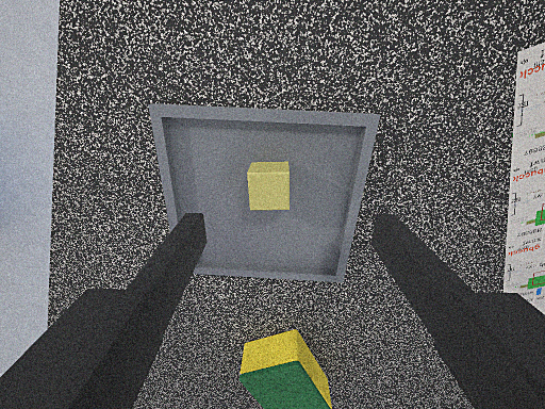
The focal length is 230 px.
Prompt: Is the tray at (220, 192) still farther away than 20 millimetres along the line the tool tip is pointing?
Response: yes

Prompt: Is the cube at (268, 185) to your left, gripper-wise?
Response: yes

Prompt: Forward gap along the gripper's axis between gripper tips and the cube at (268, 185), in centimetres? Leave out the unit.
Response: 1.9

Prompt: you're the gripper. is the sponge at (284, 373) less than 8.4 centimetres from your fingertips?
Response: no

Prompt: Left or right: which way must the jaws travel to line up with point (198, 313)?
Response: left

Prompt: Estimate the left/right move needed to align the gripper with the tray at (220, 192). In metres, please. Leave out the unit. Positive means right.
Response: -0.054

